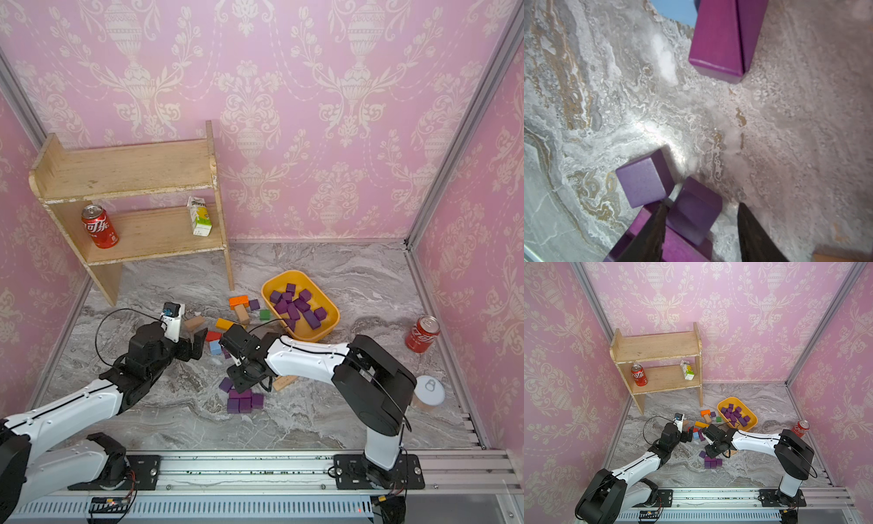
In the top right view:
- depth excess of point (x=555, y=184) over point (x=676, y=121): 31 millimeters
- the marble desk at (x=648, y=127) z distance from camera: 110 millimeters
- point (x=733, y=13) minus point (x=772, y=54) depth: -26 millimeters
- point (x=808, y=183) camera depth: 96 millimeters
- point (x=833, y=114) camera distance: 87 millimeters
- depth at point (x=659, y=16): 95 millimeters
